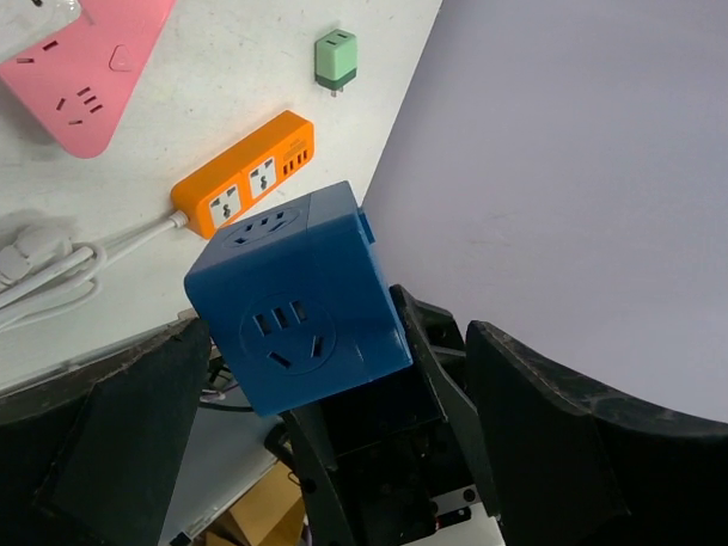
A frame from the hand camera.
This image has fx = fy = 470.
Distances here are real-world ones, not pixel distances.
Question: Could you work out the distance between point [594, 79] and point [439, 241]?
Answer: ~312 mm

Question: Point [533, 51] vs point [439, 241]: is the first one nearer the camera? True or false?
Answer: True

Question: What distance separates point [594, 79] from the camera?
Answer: ~626 mm

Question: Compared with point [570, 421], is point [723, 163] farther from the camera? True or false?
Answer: True

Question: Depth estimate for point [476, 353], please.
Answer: ~137 mm

